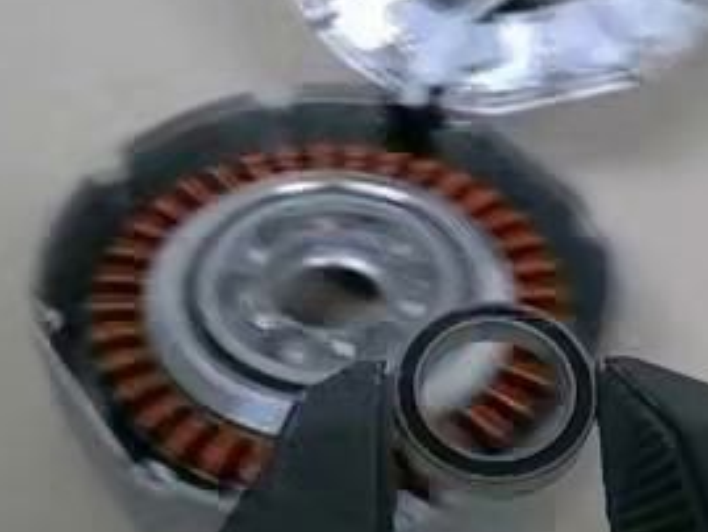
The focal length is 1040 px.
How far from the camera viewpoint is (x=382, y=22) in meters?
0.199

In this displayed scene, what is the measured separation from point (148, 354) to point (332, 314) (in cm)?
3.0

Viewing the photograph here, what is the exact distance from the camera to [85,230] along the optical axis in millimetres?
175

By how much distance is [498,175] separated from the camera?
19.1 cm

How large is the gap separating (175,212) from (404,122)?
4.7cm

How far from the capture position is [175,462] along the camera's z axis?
146mm

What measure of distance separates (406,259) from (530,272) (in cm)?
2.1

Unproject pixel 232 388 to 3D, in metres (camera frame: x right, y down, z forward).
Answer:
(-0.018, 0.018, 0.157)

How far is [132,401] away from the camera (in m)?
0.156

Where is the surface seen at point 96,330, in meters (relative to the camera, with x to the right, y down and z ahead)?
(-0.041, 0.010, 0.165)

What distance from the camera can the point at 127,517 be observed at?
0.549ft

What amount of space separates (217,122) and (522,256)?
6.2 centimetres

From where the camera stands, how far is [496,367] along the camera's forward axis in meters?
0.161

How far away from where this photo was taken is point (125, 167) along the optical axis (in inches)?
7.28

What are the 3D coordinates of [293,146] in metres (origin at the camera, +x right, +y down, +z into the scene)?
(-0.011, -0.023, 0.199)

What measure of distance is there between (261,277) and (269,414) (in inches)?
1.06

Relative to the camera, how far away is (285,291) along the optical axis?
0.170 m

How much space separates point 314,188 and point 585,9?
62 millimetres
